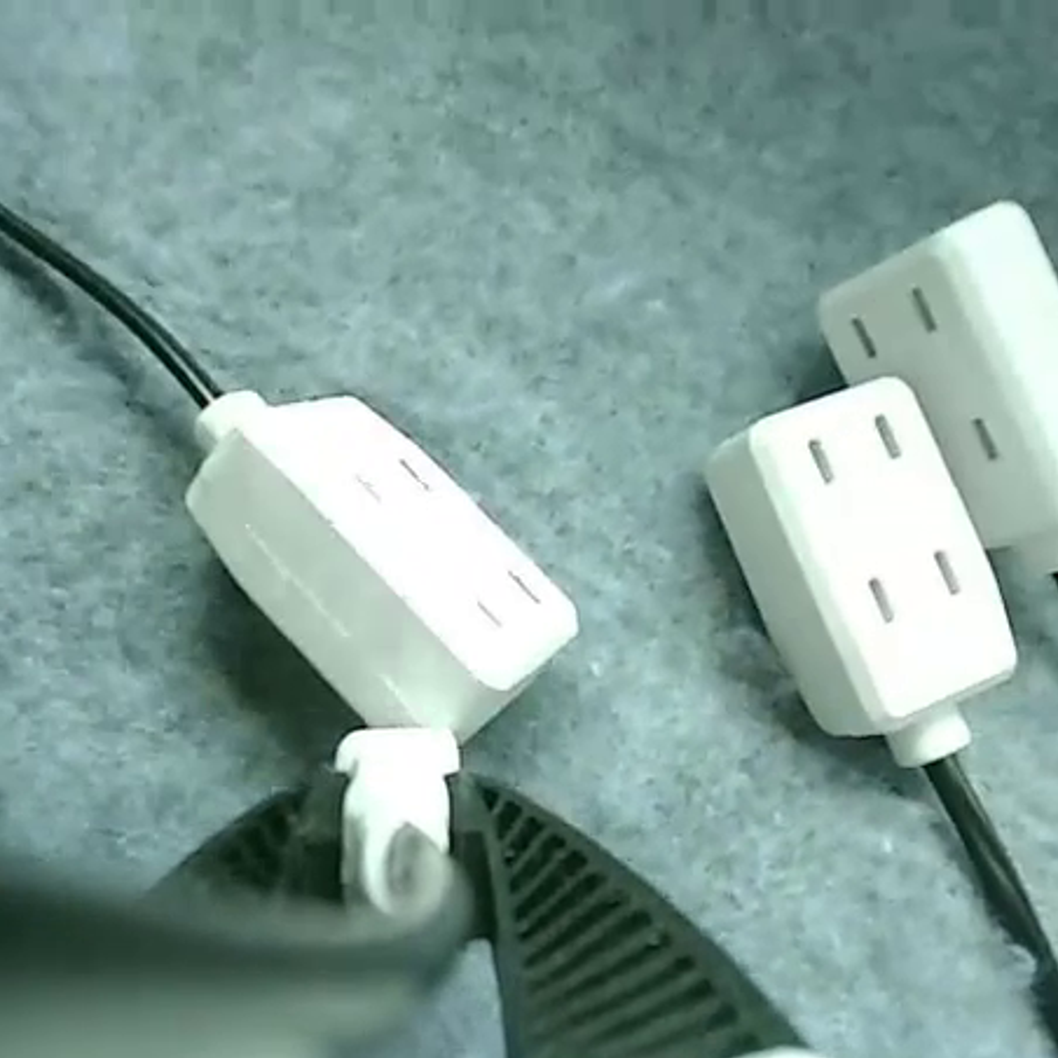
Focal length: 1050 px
After the wrist spins the camera 360 degrees about its viewing axis, where does the small white plug at pixel (345, 532) appear, left or right?
Left
After mirroring the image left-to-right, would the white connector at pixel (864, 562) sit to the right or left of the small white plug at pixel (345, 532)?
Left
